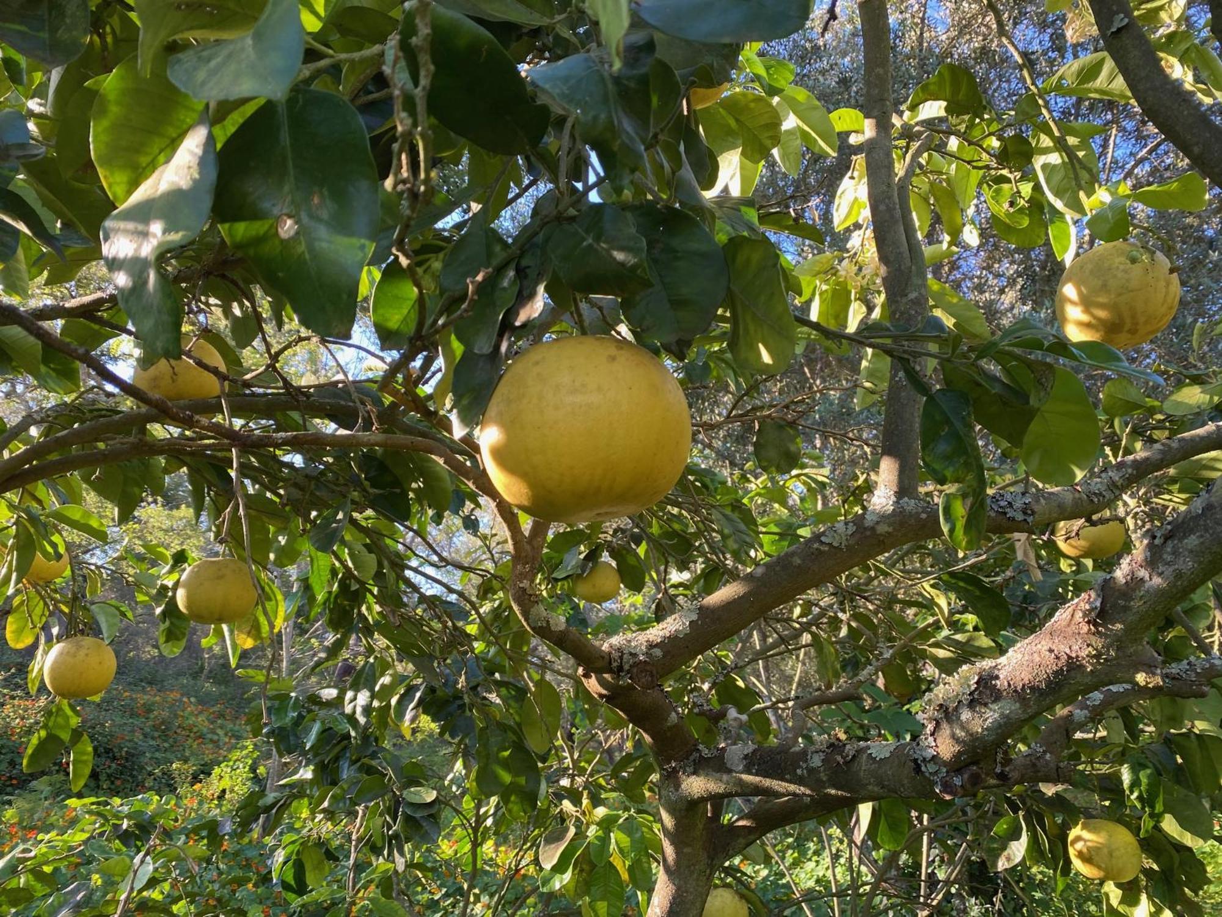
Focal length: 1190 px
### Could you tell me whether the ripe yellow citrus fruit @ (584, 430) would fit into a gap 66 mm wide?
no

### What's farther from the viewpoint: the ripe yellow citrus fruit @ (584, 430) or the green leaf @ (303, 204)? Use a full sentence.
In terms of distance to the camera, between the ripe yellow citrus fruit @ (584, 430) and the green leaf @ (303, 204) the larger belongs to the ripe yellow citrus fruit.

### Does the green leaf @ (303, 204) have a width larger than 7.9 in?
no

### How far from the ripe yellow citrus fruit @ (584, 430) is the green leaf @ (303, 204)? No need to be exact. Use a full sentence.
The distance from the green leaf @ (303, 204) to the ripe yellow citrus fruit @ (584, 430) is 24 cm.

